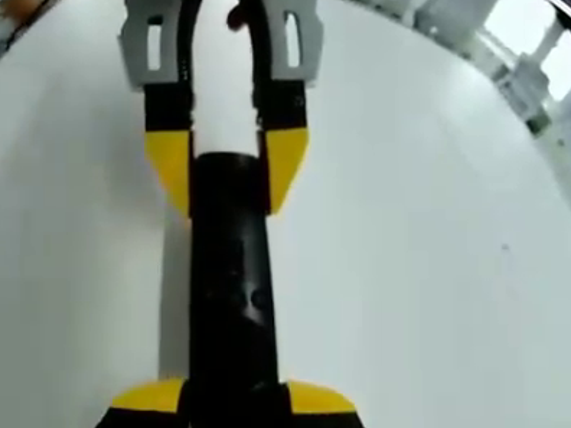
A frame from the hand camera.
* **measured depth of the spot at pixel (336, 261):** 0.21 meters
* **the spot at pixel (167, 30) z-depth:** 0.12 meters
* **the spot at pixel (447, 244) distance from viewpoint:** 0.27 meters
* **more distant: the spot at pixel (378, 2) or the spot at pixel (214, 33):** the spot at pixel (378, 2)
